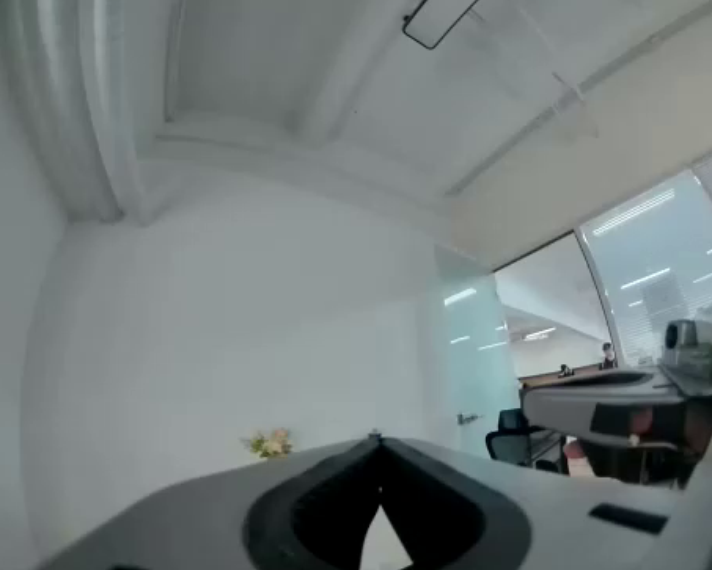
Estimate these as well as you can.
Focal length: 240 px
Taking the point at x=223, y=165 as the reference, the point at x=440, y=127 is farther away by 0.47 metres.
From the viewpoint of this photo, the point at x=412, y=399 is 1.26 metres away.
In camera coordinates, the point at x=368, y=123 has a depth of 1.97 metres.
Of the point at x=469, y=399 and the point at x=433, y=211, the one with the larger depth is the point at x=433, y=211.
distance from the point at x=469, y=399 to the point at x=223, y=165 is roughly 2.37 metres
